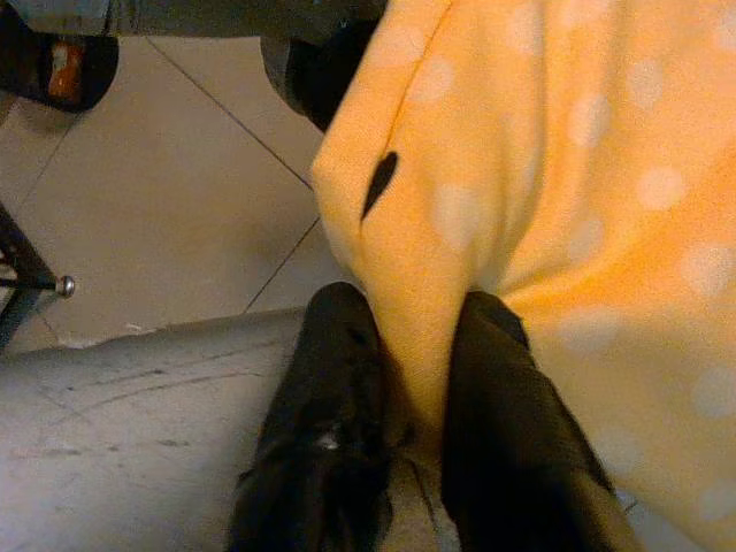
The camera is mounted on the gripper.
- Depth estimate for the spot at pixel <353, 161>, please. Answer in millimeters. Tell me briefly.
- The z-distance from the camera to the spot at pixel <353, 161> is 77 millimeters.
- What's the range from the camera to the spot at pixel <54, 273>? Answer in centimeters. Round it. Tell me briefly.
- From the viewpoint of this photo, the spot at pixel <54, 273> is 88 centimeters away.
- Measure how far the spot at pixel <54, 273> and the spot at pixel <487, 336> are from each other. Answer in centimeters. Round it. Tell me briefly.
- Straight-line distance, the spot at pixel <54, 273> to the spot at pixel <487, 336>: 101 centimeters.
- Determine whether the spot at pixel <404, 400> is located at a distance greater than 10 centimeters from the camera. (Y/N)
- N.
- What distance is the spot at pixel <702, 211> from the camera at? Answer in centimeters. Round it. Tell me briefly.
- From the viewpoint of this photo, the spot at pixel <702, 211> is 9 centimeters away.
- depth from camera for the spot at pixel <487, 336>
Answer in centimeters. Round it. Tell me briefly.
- The spot at pixel <487, 336> lies at roughly 7 centimeters from the camera.
